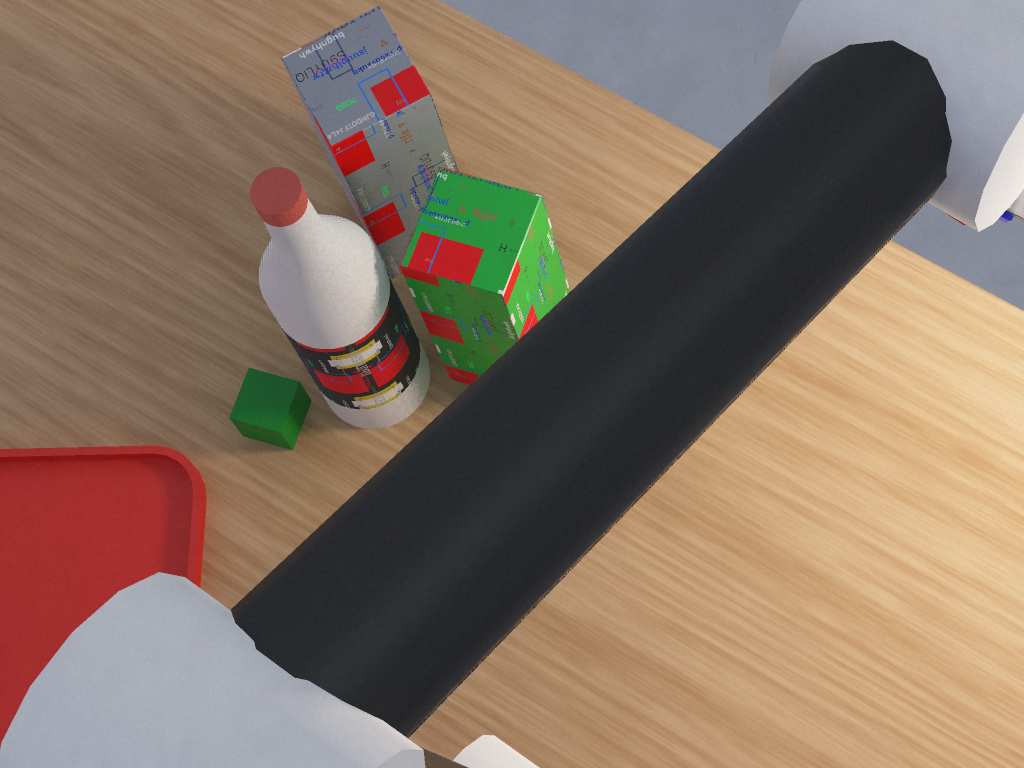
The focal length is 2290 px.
| the point at column 131, row 506 camera range (m) | 1.57 |
| nearer the camera, the bottle at column 338, row 307 or the point at column 791, row 167 | point at column 791, row 167 |
| the box at column 481, row 269 camera distance (m) | 1.39 |
| the block at column 270, row 408 range from camera (m) | 1.55 |
| d(the point at column 176, row 557, the point at column 342, row 487) (m) | 0.12 |
| depth of the point at column 176, row 557 (m) | 1.56 |
| lens-to-point at column 741, row 119 distance (m) | 2.29 |
